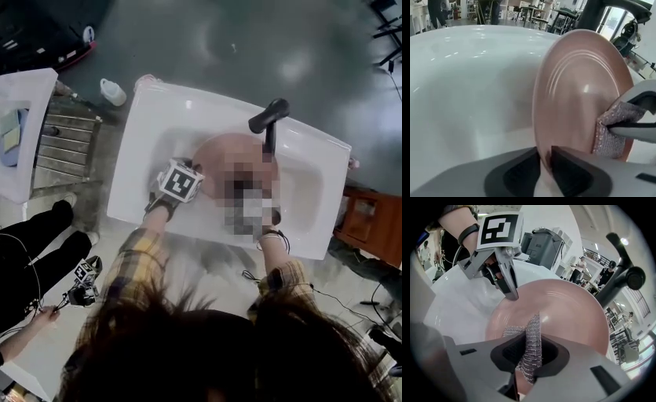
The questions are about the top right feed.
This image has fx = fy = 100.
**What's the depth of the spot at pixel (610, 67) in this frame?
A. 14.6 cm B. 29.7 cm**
A

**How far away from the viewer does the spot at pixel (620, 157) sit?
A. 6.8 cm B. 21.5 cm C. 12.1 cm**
C

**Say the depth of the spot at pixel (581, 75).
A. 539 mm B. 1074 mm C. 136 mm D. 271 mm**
C

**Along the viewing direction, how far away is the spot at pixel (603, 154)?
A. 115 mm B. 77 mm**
A

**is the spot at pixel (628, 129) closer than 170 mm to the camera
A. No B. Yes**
B

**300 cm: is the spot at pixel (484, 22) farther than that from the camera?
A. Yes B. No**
B

